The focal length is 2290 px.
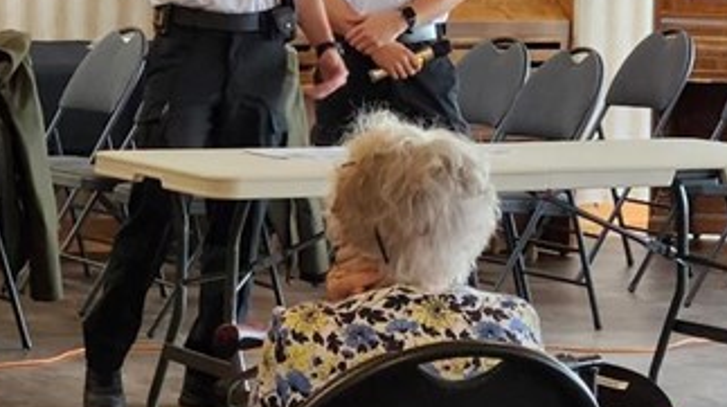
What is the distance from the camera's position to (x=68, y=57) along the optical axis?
930cm

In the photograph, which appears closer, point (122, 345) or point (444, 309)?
point (444, 309)

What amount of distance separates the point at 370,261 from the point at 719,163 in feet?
8.87

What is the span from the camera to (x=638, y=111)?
35.2 feet

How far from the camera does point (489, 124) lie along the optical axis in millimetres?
8535

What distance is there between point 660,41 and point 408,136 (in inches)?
229

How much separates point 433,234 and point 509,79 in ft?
18.6

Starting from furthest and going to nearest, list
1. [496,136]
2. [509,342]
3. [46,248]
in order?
1. [496,136]
2. [46,248]
3. [509,342]

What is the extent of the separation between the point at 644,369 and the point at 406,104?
122 cm

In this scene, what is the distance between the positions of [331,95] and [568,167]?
46.7 inches

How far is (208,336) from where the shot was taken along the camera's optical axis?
5.91m

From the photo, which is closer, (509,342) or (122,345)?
(509,342)

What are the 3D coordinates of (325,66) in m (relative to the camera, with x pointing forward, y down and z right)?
(5.85, -0.35, -0.10)

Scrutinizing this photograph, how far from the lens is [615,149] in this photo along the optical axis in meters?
5.78

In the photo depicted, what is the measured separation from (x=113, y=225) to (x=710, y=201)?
2.49 metres

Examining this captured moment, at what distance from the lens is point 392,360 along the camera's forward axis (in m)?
2.47

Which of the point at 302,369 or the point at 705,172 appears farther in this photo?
the point at 705,172

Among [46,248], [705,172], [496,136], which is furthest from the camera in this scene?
[496,136]

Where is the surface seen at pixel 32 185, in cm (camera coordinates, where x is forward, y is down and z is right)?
(681, -5, -97)

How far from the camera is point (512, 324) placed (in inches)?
109

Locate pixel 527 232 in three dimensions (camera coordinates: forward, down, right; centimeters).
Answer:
(725, 9, 52)

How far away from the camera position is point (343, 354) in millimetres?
2719

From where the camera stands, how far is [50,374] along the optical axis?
6.67m
